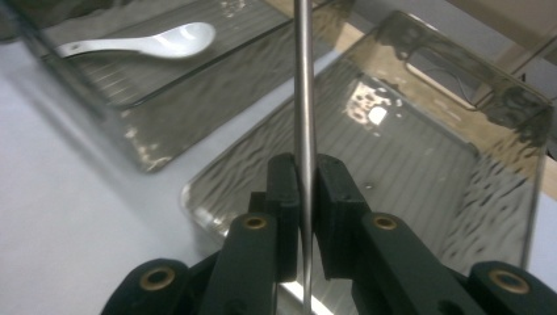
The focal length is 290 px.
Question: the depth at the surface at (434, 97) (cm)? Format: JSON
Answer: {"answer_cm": 29.2}

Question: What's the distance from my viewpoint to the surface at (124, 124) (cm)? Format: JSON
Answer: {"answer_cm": 15.7}

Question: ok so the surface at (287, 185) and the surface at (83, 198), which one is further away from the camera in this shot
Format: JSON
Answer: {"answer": "surface at (83, 198)"}

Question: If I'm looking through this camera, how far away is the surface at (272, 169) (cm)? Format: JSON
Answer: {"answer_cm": 9.3}

